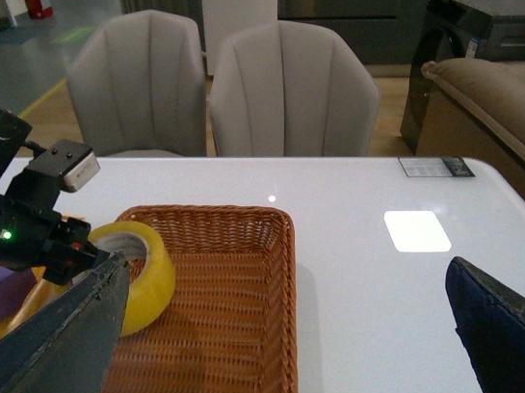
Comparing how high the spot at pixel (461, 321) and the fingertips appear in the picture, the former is lower.
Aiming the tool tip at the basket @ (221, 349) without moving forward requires 4.9cm to the left and 31.1cm down.
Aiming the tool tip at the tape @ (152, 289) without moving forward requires 11.9cm to the left and 23.3cm down.
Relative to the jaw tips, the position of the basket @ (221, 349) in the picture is lower.
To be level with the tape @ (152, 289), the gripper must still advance 21.8cm.
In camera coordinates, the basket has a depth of 43.1cm.
